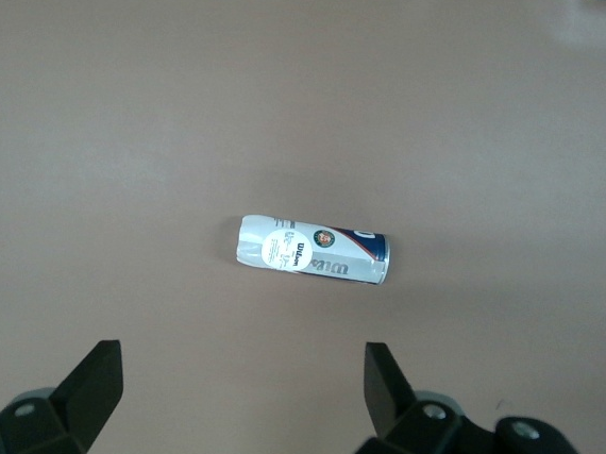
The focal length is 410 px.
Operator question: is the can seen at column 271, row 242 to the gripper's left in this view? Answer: Nope
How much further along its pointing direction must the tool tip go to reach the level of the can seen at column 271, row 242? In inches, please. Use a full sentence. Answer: The gripper's remaining advance to be level with the can seen at column 271, row 242 is 16.2 in.
